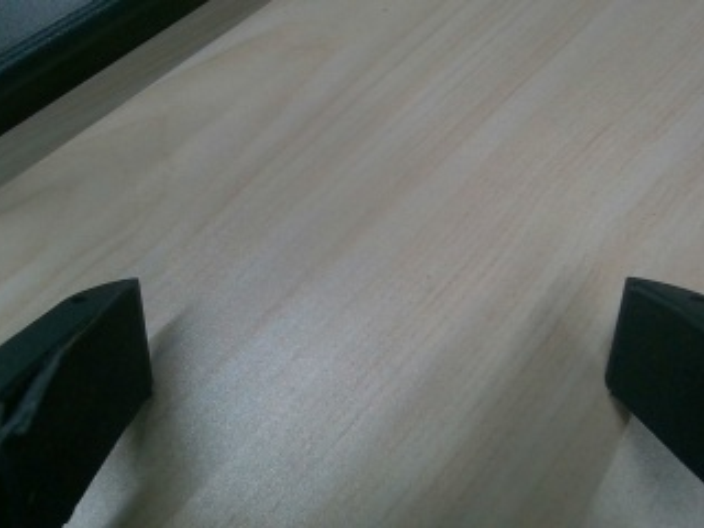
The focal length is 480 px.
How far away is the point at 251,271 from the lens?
12.8 cm

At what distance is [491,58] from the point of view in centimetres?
17.2

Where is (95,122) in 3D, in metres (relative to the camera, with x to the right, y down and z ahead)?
(-0.085, -0.047, 0.154)

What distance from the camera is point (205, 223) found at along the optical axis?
0.136 meters

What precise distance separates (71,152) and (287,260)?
8.2 centimetres

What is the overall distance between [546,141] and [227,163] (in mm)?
101

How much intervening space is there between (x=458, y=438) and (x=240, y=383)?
5.2 cm

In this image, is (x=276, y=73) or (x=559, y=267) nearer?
(x=559, y=267)

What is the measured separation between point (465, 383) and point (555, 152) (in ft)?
0.268

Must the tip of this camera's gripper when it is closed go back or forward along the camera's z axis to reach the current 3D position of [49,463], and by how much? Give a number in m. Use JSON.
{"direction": "back", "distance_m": 0.051}

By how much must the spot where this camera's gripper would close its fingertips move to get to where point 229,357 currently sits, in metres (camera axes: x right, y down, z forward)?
(-0.035, 0.016, 0.003)

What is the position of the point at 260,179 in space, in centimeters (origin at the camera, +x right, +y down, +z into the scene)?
(-2.8, -2.6, 14.4)

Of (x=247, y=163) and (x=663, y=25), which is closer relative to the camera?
(x=247, y=163)

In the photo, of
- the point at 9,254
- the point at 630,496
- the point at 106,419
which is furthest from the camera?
the point at 9,254

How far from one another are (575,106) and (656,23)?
0.060 metres

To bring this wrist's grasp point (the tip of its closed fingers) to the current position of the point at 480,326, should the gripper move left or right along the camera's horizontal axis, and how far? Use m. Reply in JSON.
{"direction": "right", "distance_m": 0.028}

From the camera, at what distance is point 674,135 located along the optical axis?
15.7 cm

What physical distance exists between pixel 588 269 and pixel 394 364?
0.195 ft

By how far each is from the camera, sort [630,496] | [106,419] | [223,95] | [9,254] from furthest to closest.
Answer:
[223,95]
[9,254]
[630,496]
[106,419]

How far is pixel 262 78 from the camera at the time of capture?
165 millimetres

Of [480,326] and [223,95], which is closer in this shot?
[480,326]

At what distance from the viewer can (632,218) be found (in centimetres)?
14.0

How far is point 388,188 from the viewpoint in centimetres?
14.3

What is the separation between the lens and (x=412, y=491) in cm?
10.4

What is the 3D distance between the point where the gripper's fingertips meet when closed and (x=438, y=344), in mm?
22

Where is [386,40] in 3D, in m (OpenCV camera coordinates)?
(0.012, -0.082, 0.176)

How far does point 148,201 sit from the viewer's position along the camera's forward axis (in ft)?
0.457
